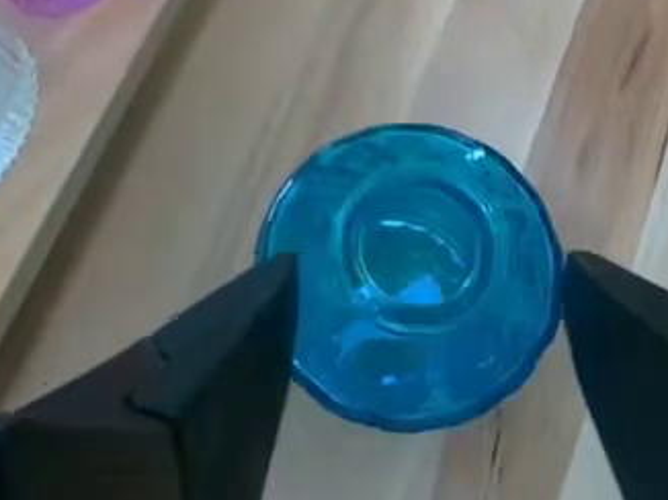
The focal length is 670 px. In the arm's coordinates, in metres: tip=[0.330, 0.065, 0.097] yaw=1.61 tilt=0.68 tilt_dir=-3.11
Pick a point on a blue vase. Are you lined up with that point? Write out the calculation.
Blue vase: at (412, 277)
Spot straight below the gripper: (438, 289)
Gap right in the image ≈ -0.005 m
Gap up in the image ≈ 0.002 m
Image right, in the arm's axes = (cos(yaw), sin(yaw)) = (cos(1.61), sin(1.61)) = (-0.039, 0.999)
Image up, in the arm's axes = (-sin(yaw), cos(yaw)) = (-0.999, -0.039)
Move = gap right × image right + gap up × image up = -0.005 × (-0.039, 0.999) + 0.002 × (-0.999, -0.039) = (-0.002, -0.005) m
Goal = tip + move = (0.330, 0.065) + (-0.002, -0.005) = (0.328, 0.060) m
Length of the move = √((-0.002)² + (-0.005)²) = 0.005 m
Lined up (within 0.02 m)? 0.005 < 0.02, so yes
